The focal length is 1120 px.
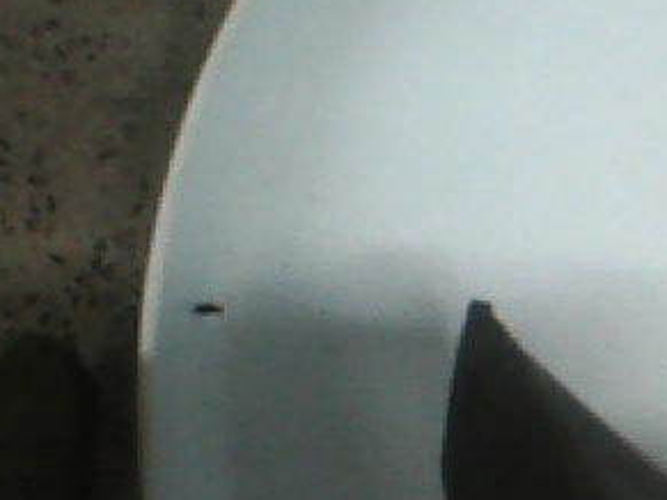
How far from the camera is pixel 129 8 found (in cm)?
14.0

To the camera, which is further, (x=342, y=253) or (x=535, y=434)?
(x=342, y=253)

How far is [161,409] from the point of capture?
0.131 m

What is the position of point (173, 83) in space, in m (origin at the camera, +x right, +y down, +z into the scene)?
(-0.020, -0.021, 0.140)

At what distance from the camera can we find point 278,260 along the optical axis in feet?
0.448

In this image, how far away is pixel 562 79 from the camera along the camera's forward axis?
149 mm

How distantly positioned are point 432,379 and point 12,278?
0.174 ft

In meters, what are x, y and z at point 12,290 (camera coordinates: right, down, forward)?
(-0.039, 0.005, 0.134)

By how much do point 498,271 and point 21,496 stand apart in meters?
0.068

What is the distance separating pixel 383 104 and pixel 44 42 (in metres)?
0.043

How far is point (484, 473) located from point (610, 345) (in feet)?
0.125

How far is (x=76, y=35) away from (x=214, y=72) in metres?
0.022

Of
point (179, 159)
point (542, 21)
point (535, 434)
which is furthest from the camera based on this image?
point (542, 21)

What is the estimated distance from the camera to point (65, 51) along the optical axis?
137mm

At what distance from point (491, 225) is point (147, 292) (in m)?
0.046

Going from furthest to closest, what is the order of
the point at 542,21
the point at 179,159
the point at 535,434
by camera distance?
the point at 542,21, the point at 179,159, the point at 535,434

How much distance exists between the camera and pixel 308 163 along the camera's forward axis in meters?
0.137

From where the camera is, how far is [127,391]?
136 mm

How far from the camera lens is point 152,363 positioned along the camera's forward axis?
13.0 cm

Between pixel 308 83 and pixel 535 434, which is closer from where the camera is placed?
pixel 535 434

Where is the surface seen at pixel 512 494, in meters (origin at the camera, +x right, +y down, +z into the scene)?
(0.017, 0.023, 0.109)

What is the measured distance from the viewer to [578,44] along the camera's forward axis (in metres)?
0.149
